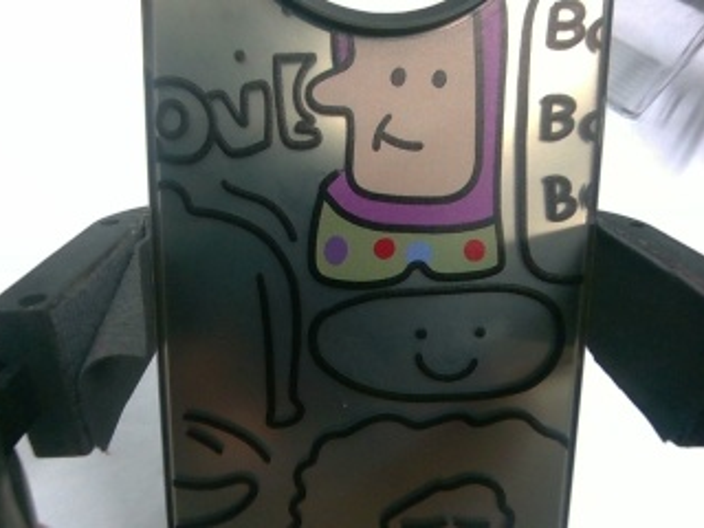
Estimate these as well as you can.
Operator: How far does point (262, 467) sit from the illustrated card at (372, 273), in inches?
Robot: 1.5 inches
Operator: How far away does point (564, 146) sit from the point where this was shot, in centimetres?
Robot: 7.9 centimetres
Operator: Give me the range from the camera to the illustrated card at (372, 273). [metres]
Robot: 0.080 metres
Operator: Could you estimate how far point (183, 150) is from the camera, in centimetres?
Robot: 7.4 centimetres
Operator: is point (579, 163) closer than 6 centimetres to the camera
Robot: No
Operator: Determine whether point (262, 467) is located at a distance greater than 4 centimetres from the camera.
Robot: Yes
